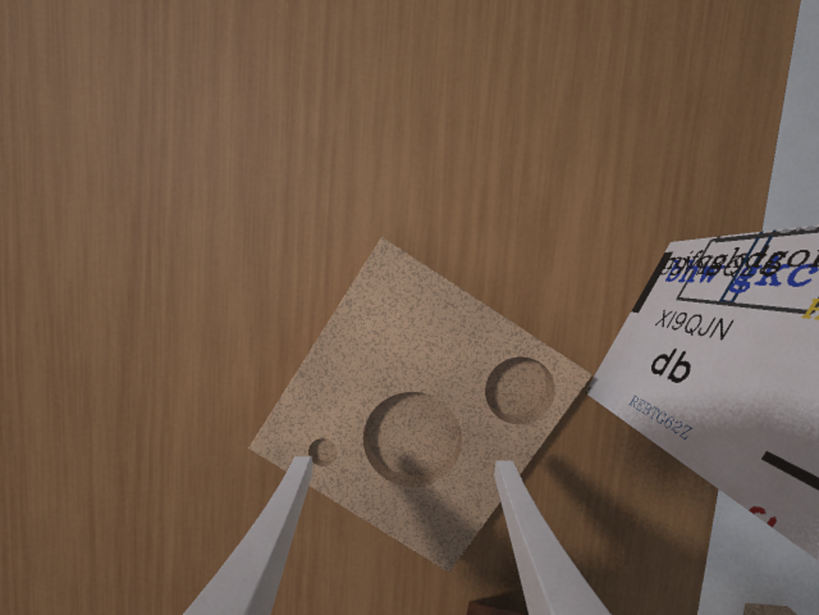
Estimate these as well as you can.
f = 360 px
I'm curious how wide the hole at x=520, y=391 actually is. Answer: around 34 millimeters
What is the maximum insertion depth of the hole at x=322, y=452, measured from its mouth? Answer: around 5 millimeters
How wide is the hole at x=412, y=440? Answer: around 50 millimeters
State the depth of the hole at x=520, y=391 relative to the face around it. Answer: around 13 millimeters
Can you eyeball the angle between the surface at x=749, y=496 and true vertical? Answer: around 0°
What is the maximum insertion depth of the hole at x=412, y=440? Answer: around 11 millimeters
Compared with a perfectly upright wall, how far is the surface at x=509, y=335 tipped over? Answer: around 90°
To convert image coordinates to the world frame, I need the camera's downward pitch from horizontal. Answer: around 84°
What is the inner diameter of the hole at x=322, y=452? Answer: around 15 millimeters
